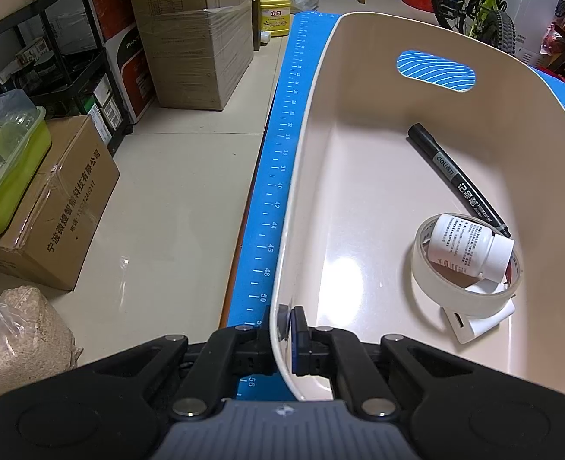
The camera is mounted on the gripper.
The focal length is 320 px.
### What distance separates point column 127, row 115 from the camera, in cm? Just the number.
92.5

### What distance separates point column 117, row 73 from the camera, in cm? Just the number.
80.1

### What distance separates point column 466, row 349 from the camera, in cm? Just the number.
19.2

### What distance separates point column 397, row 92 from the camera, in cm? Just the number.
27.6

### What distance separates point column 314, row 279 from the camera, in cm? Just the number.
22.1

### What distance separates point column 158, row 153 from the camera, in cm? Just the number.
90.7

